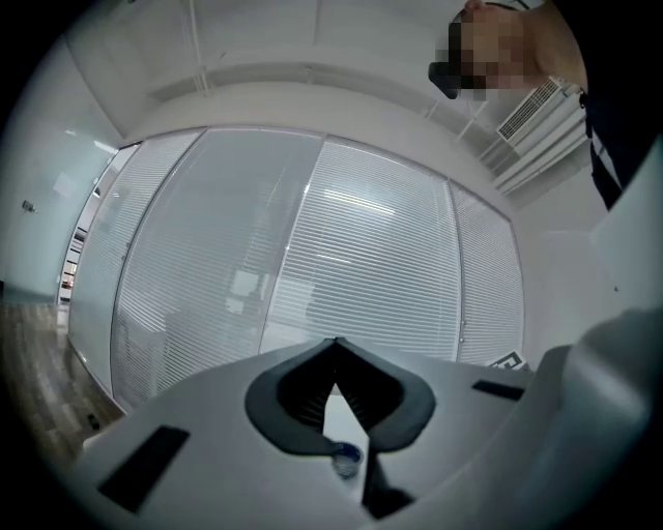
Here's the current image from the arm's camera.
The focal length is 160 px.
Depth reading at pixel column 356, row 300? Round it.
Pixel column 356, row 300 appears at a camera distance of 69 cm.
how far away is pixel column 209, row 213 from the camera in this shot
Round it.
Relative to the camera, pixel column 209, row 213 sits at a depth of 69 cm.
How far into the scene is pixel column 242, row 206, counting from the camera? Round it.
The image puts pixel column 242, row 206 at a depth of 73 cm.
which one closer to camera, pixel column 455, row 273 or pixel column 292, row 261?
Of pixel column 455, row 273 and pixel column 292, row 261, the lower depth value goes to pixel column 292, row 261.
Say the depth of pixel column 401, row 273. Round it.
From the viewpoint of this photo, pixel column 401, row 273 is 76 cm away.
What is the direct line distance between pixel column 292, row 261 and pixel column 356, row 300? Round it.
Pixel column 292, row 261 and pixel column 356, row 300 sit about 34 cm from each other.
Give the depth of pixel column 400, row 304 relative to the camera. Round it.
Pixel column 400, row 304 appears at a camera distance of 71 cm.
